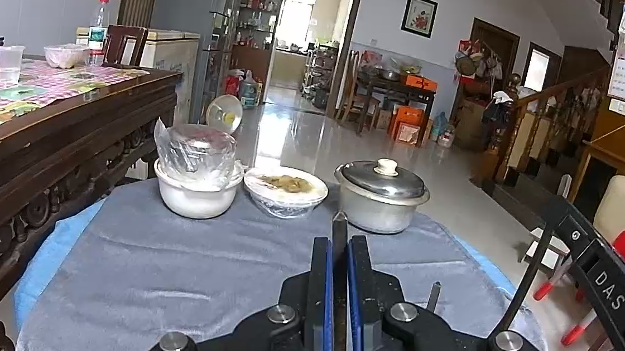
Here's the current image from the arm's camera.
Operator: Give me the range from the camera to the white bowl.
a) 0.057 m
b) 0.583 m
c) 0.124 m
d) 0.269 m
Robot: b
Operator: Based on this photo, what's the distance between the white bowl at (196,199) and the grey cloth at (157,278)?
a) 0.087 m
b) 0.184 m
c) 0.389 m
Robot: b
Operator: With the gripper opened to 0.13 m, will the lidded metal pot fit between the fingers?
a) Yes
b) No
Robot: b
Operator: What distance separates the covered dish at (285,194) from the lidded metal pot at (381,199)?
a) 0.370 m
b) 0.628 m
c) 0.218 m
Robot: c
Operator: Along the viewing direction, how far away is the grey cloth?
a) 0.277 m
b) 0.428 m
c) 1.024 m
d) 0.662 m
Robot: b
